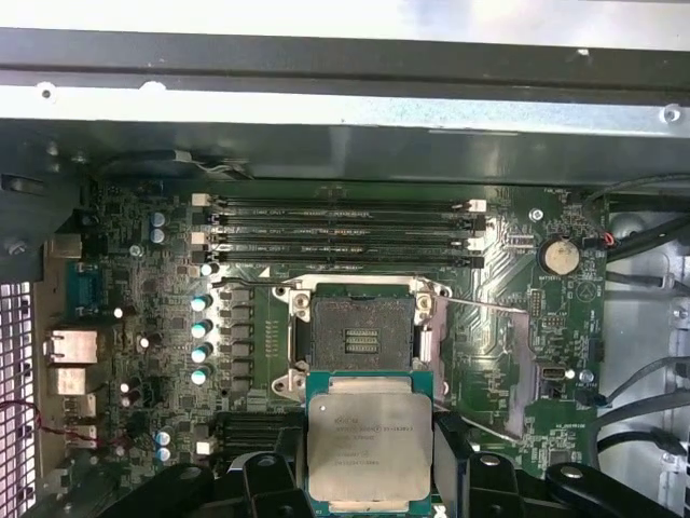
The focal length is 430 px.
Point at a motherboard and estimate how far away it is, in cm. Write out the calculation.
Position in the image: (233, 291)
Opposite edges: (104, 334), (601, 326)
Size in the image = sqrt((601 - 104)^2 + (334 - 326)^2) = 497 px
Physical size ≈ 28.4 cm
Distance from the camera = focal length * physical size / size in the image = 430 * 28.4 / 497 = 24.6 cm
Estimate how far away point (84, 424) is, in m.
0.23
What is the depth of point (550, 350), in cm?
25.3
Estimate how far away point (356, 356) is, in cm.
24.7
